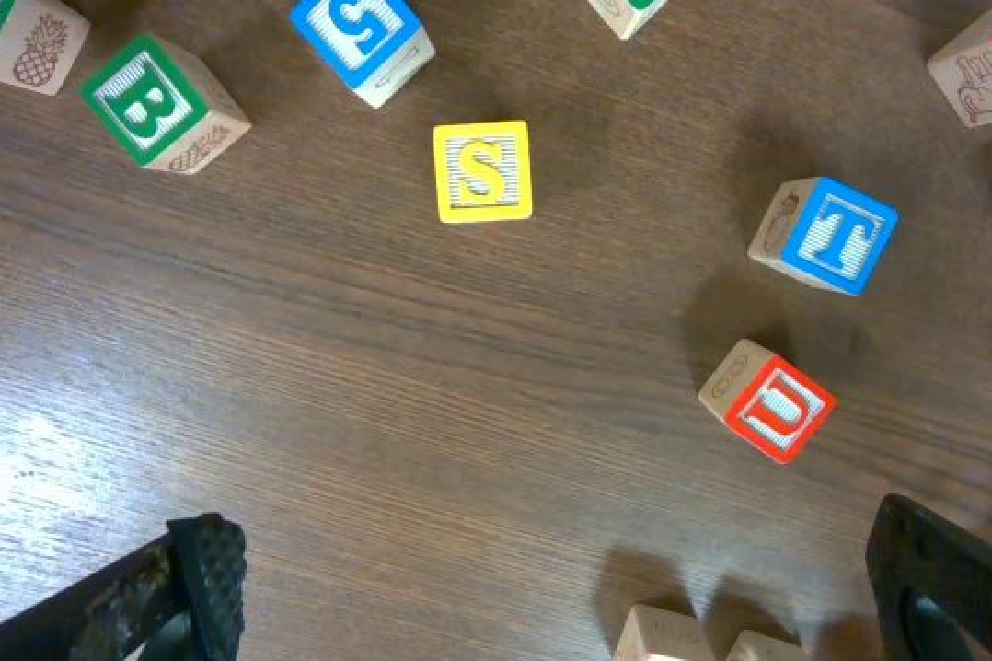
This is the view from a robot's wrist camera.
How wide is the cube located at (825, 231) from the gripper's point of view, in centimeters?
4.0
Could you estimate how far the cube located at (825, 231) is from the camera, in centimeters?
19.5
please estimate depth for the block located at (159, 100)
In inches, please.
7.3
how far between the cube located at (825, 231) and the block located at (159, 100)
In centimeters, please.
21.7
